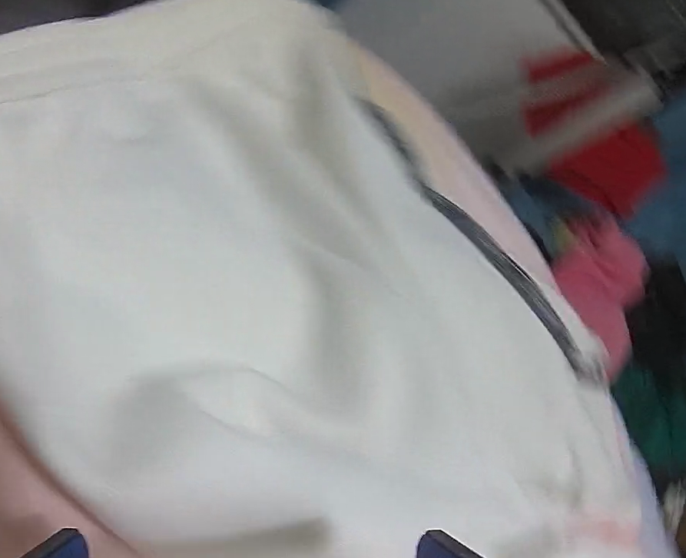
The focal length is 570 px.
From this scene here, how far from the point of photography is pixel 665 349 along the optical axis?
1.37 m

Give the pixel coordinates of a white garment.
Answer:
(233, 296)

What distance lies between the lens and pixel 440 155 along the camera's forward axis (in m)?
0.60

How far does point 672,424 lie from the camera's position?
1.28 m

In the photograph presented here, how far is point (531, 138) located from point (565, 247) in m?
0.28

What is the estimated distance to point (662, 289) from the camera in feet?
4.93

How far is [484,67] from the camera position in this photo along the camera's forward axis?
167.1 centimetres

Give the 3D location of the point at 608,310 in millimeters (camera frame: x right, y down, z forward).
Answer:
(702, 51, 1398)

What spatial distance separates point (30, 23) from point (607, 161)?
4.938 feet

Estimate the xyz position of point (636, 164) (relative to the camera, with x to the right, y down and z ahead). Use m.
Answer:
(0.722, -0.310, 1.263)

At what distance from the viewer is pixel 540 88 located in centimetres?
130.6

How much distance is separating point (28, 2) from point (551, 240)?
61.01 inches

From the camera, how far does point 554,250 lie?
1.42m

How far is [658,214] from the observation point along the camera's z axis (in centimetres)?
154.9

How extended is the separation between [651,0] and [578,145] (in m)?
0.70
